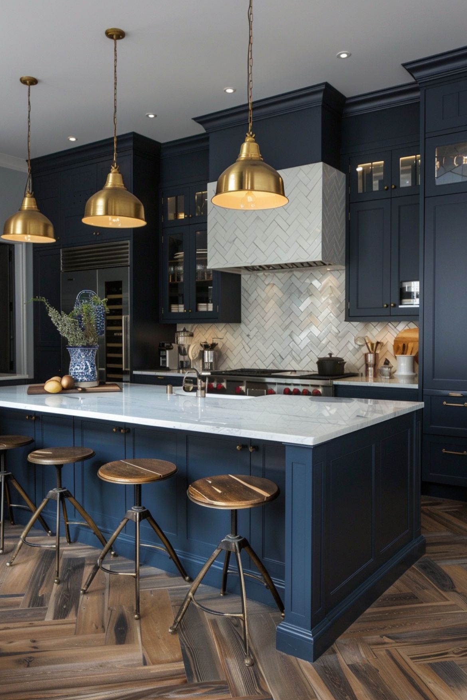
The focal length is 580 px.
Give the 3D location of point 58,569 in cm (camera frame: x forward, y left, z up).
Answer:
(305, 92, -116)

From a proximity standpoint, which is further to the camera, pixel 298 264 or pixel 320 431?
pixel 298 264

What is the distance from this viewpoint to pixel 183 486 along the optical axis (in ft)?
9.82

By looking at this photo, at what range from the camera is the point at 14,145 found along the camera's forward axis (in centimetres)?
594

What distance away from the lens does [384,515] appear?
2.85 meters

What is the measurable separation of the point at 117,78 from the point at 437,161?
2.43 m

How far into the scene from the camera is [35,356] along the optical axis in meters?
6.61

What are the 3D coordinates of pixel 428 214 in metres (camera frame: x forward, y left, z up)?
(4.24, -1.42, 0.99)

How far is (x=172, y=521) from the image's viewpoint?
9.99ft

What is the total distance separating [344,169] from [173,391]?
254 centimetres

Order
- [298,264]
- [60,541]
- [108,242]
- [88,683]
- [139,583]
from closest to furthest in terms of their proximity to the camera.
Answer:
[88,683] → [139,583] → [60,541] → [298,264] → [108,242]

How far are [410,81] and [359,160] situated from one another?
27.3 inches

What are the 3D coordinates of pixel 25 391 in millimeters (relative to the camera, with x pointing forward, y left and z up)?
(3899, 1398, -283)

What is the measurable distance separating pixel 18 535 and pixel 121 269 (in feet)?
9.66

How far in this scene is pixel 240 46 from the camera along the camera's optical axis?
387 centimetres

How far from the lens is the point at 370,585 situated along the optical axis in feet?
8.76

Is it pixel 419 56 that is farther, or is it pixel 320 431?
pixel 419 56

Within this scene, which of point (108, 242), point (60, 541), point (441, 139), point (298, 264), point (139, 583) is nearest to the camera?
point (139, 583)

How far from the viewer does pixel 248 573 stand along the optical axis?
2643 millimetres

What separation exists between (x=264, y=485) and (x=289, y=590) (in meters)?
0.42

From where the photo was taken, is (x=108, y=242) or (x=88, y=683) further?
(x=108, y=242)

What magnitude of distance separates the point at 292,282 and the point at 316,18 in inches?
94.3

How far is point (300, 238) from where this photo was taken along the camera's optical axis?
15.5 ft
